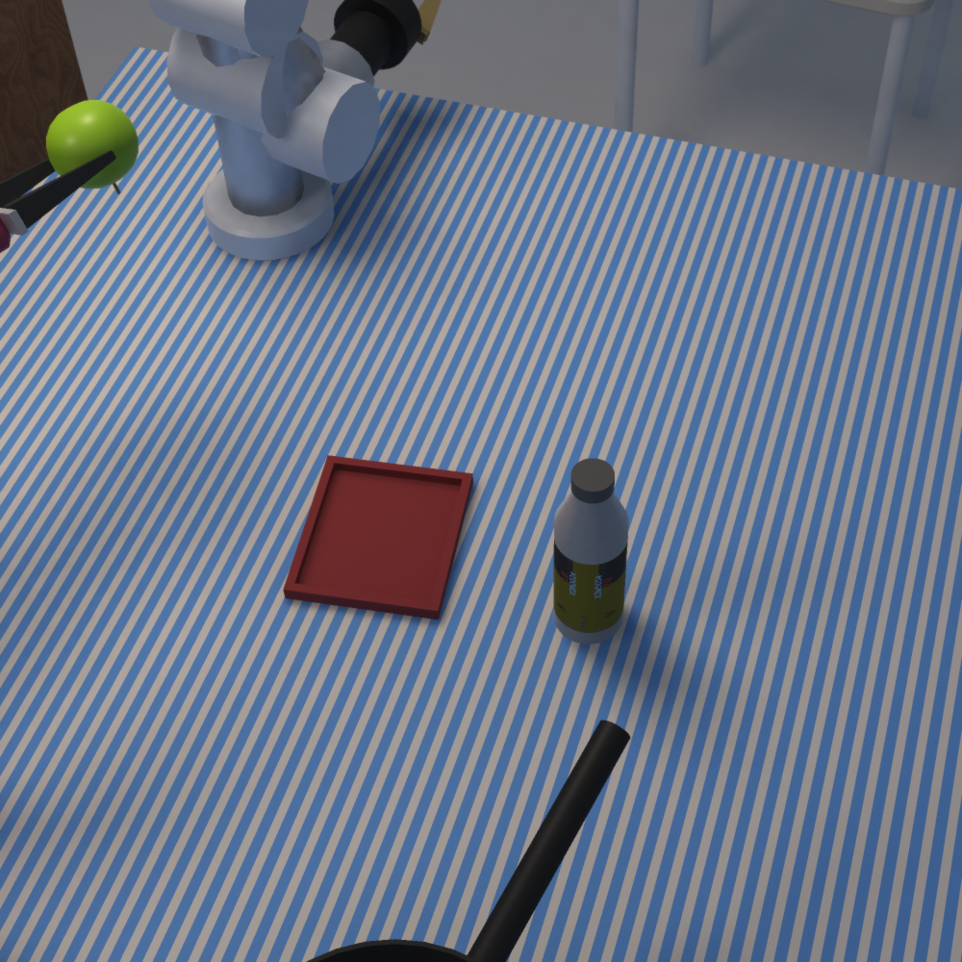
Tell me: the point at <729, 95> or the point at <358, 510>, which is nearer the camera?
The point at <358, 510>.

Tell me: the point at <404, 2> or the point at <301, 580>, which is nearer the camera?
The point at <301, 580>.

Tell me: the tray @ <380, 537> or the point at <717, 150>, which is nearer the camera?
The tray @ <380, 537>.

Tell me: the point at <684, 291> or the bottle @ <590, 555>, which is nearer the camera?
The bottle @ <590, 555>.

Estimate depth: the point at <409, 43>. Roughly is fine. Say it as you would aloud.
One hundred fifty-two centimetres.

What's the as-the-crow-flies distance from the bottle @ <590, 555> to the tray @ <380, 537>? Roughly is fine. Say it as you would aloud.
Twenty-two centimetres.

